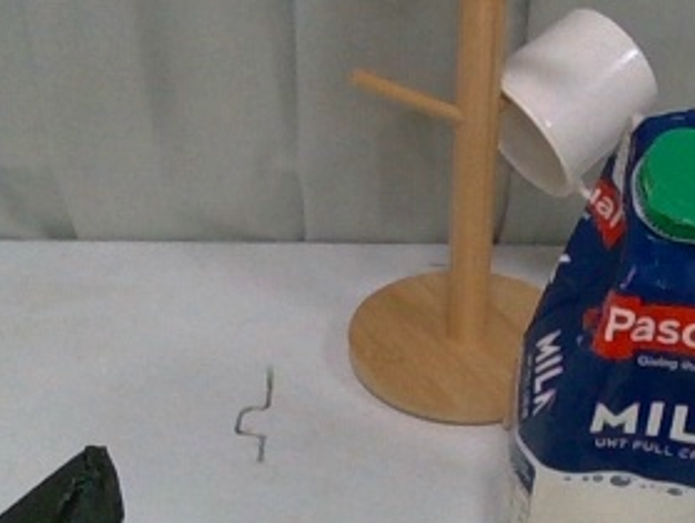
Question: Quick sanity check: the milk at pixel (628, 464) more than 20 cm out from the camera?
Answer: yes

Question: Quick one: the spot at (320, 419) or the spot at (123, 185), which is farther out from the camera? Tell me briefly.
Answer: Probably the spot at (123, 185).

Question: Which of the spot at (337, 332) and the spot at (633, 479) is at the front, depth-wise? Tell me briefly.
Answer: The spot at (633, 479).

